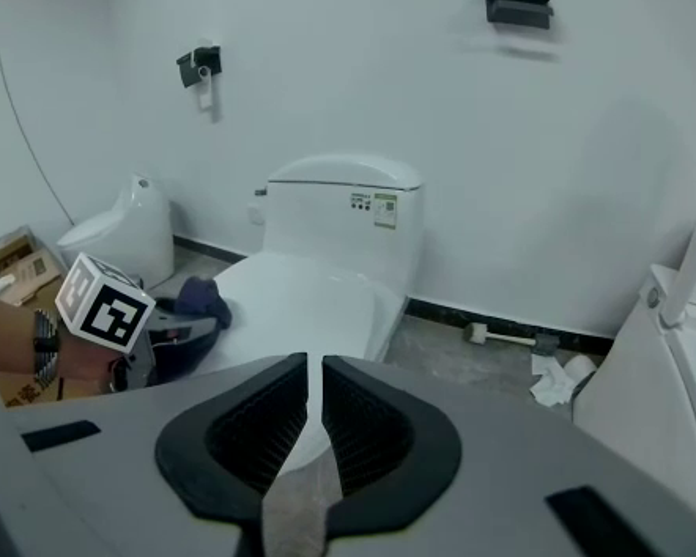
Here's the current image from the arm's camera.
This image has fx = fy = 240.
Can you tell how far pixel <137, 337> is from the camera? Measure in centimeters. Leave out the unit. 19.3
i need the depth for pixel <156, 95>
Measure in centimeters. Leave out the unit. 80.2
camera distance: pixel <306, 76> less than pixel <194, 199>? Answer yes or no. yes
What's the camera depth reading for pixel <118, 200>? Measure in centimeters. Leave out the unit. 93.5
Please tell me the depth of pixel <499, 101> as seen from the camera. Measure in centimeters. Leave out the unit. 47.8
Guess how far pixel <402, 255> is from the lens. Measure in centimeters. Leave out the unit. 49.2
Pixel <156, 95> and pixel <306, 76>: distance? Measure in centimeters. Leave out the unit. 97.9
